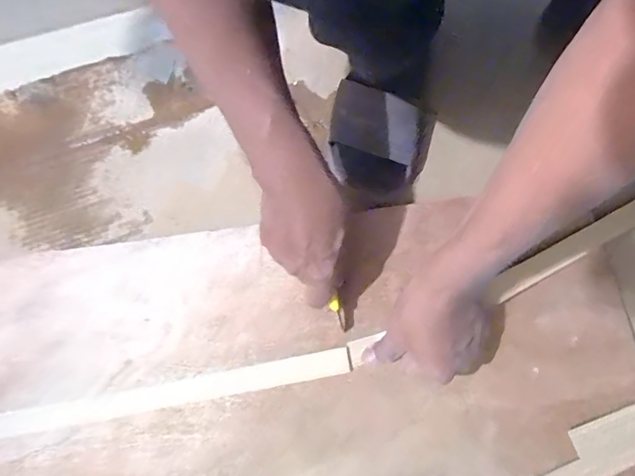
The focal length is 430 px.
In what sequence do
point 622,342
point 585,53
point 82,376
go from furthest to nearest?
1. point 82,376
2. point 622,342
3. point 585,53

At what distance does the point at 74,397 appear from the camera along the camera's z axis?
0.440 meters

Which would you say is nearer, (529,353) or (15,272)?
(529,353)

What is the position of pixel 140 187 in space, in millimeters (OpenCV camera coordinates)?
(-203, -59, 523)

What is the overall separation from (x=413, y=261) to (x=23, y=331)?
1.313 ft

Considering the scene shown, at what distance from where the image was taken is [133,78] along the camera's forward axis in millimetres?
567

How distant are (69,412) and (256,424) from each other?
178mm

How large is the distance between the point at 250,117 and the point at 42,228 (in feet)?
1.116

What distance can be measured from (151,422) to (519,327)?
36.1cm

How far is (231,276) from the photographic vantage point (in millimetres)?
456

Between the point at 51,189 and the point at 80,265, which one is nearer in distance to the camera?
the point at 80,265

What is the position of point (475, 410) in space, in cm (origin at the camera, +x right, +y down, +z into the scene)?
(14.6, 15.9, 37.8)

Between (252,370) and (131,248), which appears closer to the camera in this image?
(252,370)

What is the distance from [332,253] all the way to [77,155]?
364mm

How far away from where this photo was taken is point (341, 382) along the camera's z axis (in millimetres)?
406

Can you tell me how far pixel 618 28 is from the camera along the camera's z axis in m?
0.189

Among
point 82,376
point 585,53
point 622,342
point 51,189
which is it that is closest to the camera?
point 585,53

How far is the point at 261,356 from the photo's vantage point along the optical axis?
0.425 meters

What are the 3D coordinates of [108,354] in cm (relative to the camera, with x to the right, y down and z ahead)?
(-20.4, 11.5, 45.0)

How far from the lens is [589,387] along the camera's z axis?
0.367m

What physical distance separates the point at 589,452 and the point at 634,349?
10.7cm

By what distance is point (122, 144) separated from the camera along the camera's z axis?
541 millimetres

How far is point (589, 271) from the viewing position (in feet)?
1.318
